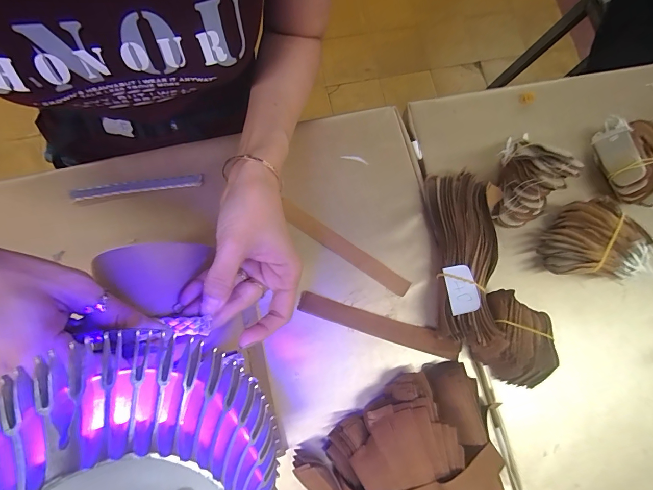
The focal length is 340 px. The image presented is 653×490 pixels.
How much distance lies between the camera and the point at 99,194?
0.37m

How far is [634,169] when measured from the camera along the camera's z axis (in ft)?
1.17

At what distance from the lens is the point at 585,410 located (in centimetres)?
34.8

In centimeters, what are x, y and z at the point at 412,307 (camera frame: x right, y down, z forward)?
(9.1, 6.6, 36.0)

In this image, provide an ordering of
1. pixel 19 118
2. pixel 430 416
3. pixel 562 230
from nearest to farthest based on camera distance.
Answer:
pixel 430 416 < pixel 562 230 < pixel 19 118

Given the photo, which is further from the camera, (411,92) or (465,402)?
(411,92)

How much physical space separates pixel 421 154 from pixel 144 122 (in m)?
0.32

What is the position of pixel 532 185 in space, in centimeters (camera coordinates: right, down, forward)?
(20.6, -5.9, 33.9)

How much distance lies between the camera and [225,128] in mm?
397

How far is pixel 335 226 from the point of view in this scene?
0.38 metres

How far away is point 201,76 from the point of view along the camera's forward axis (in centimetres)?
27.5

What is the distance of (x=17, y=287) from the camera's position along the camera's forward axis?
173 mm

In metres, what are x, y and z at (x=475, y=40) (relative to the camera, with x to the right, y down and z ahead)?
(0.531, -0.731, 1.209)

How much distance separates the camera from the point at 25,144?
3.749 feet

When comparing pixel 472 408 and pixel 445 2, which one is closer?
pixel 472 408

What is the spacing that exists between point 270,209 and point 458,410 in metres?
0.24

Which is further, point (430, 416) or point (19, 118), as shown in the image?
point (19, 118)

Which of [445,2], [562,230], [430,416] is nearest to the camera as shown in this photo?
[430,416]

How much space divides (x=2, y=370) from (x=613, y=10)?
1.02m

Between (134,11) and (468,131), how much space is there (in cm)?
35.8

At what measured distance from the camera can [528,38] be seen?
3.689 feet

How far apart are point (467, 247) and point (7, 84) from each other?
1.284 feet

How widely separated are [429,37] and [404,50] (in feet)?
0.36
